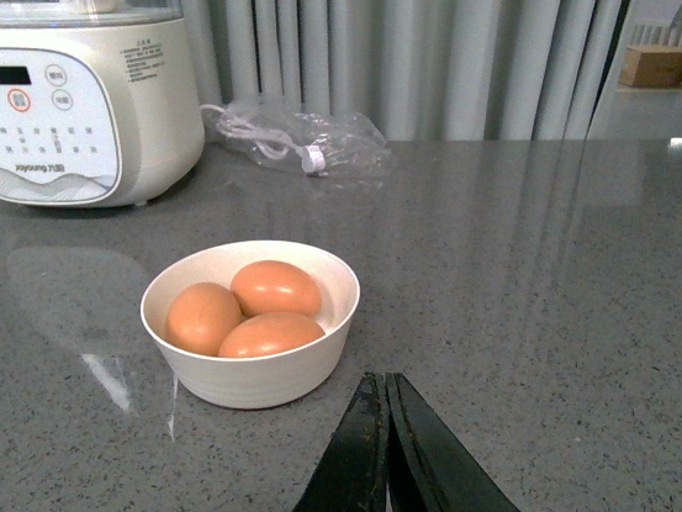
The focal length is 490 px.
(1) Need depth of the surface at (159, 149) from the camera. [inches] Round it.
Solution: That's 18 in.
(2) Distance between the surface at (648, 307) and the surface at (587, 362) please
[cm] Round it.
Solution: That's roughly 9 cm.
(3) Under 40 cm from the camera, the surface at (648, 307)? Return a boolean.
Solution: True
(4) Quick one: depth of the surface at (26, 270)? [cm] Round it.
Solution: That's 38 cm.
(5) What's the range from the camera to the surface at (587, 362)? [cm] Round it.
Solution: 29 cm from the camera.
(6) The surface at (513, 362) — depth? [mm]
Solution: Approximately 286 mm.
